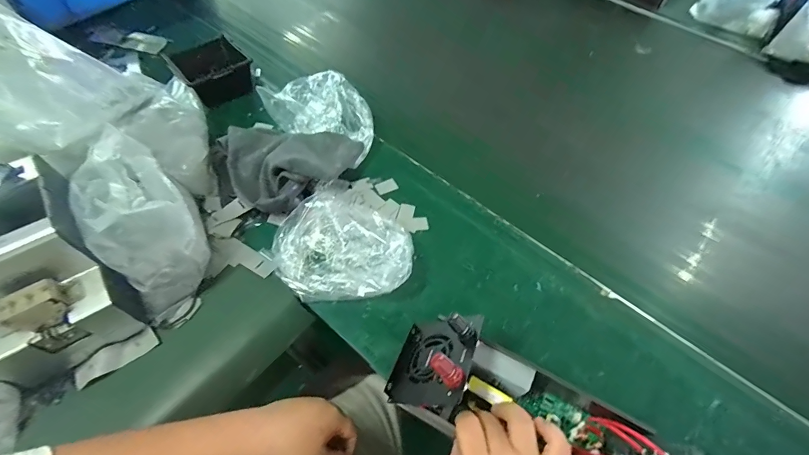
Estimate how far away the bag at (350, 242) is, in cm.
51.2
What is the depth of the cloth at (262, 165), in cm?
57.2
